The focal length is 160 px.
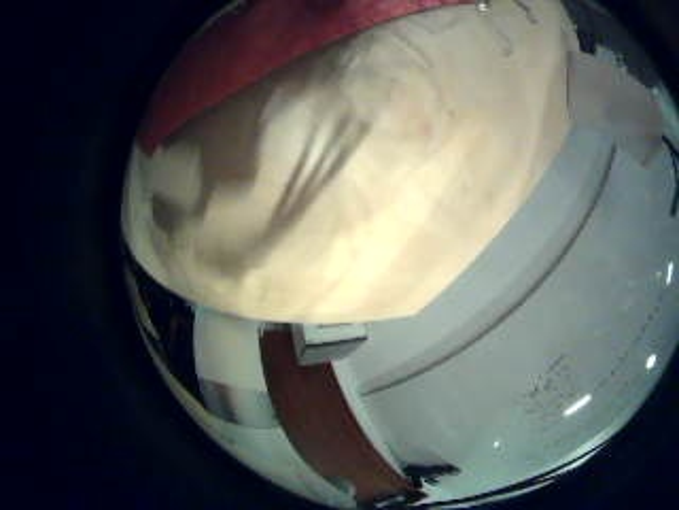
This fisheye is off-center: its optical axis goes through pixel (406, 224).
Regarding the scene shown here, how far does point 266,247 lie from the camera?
0.278ft

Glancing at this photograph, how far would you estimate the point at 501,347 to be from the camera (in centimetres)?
50.5

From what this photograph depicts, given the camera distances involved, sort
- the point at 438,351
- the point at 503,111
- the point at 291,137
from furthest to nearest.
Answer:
the point at 438,351, the point at 503,111, the point at 291,137

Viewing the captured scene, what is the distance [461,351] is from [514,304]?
1.092ft

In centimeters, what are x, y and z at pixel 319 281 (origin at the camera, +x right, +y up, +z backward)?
(-7.9, -5.1, -12.7)

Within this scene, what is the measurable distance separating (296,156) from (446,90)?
99 mm

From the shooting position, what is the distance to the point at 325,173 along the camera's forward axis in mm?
81

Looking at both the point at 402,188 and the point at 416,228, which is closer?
the point at 402,188

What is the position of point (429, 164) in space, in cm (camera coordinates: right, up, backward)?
(1.7, 4.4, -11.2)

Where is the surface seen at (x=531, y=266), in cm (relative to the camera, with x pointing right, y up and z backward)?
(51.9, -17.6, -54.5)

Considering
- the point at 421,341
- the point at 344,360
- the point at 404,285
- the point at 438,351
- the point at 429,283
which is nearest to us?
the point at 404,285

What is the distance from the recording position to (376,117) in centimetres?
7.7

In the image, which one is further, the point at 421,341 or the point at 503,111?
the point at 421,341

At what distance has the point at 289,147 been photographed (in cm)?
6.3

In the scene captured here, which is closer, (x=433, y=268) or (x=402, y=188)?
(x=402, y=188)

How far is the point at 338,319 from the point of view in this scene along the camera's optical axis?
18.6 centimetres

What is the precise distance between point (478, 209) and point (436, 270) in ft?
0.35

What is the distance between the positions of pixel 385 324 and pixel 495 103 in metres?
1.09

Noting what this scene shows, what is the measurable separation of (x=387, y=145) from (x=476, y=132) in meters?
0.08

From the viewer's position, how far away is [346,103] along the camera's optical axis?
6.5 cm

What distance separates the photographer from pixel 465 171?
0.14 m

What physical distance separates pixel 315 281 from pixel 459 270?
0.24 metres

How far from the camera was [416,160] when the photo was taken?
0.347 ft
